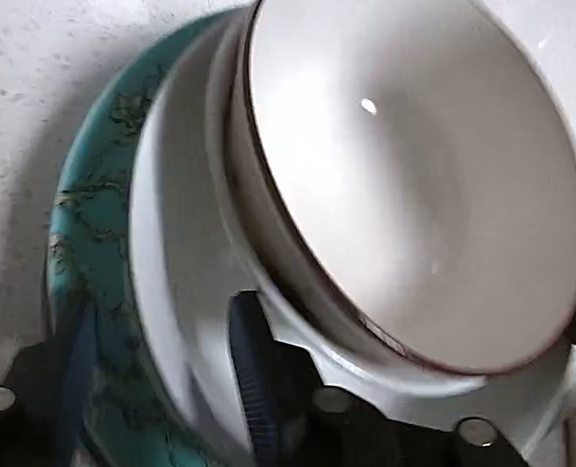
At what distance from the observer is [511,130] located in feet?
0.634

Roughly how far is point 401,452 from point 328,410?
16 millimetres

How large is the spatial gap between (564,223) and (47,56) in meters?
0.232

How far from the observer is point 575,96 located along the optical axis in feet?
1.430

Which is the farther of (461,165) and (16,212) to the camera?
(461,165)

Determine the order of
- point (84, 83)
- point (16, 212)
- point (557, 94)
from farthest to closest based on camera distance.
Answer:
point (557, 94) → point (84, 83) → point (16, 212)

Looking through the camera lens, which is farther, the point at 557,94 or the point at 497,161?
the point at 557,94

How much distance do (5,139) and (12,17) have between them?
69 mm

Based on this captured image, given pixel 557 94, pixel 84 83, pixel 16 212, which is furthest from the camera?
pixel 557 94

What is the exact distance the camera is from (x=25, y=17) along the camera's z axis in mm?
195

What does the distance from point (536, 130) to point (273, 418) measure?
166 mm

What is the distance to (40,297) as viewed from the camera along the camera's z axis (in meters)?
0.163

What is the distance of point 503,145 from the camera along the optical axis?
0.196m

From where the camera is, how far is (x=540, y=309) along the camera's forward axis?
155mm

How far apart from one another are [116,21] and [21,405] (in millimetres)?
201

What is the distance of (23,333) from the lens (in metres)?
0.157

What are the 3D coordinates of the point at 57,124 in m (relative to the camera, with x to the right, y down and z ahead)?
(-0.096, -0.046, 0.188)

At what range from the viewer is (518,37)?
0.414 meters

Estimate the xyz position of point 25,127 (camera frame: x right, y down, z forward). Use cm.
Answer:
(-10.8, -4.4, 18.1)

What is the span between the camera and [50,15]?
201mm

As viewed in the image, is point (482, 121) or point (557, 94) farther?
point (557, 94)

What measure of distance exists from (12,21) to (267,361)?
0.201 meters

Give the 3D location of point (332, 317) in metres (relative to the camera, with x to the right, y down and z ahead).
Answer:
(0.012, 0.021, 0.125)
